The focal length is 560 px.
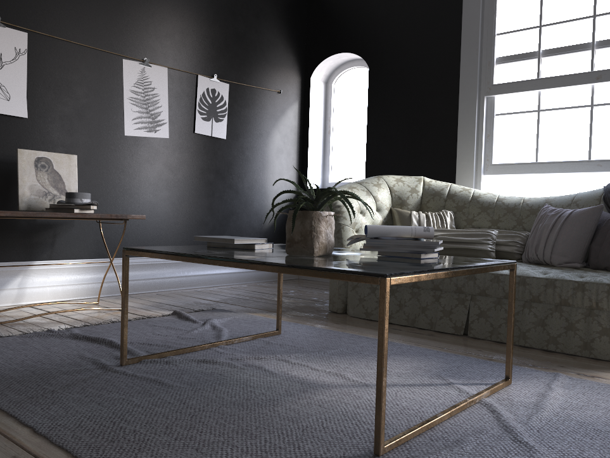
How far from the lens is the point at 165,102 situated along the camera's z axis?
5.24m

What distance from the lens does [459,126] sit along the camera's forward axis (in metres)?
5.30

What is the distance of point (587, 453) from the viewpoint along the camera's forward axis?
1781 millimetres

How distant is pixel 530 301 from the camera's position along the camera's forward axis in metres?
3.39

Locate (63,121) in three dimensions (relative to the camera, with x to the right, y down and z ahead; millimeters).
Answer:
(-1940, -858, 4519)

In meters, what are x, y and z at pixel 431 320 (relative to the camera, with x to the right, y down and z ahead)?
(0.85, 0.62, 3.77)

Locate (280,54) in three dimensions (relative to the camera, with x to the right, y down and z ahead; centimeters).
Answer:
(-28, -198, 640)

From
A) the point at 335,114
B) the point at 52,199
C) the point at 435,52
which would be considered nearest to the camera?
the point at 52,199

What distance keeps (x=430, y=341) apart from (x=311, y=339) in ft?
2.39

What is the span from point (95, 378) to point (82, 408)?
1.26ft

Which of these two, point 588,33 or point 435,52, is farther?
point 435,52

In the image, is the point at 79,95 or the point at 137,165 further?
the point at 137,165

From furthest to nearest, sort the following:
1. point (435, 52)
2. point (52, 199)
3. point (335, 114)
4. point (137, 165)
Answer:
point (335, 114) → point (435, 52) → point (137, 165) → point (52, 199)

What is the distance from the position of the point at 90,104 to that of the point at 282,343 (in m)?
2.79

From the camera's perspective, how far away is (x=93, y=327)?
3.48 m

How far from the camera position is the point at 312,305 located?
472cm

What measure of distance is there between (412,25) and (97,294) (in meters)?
4.03

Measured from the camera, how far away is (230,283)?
5898mm

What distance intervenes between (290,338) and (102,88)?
2838mm

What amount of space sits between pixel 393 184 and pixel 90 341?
2783 mm

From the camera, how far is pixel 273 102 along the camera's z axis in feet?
20.8

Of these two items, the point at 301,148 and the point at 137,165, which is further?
the point at 301,148

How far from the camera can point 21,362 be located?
8.69 ft
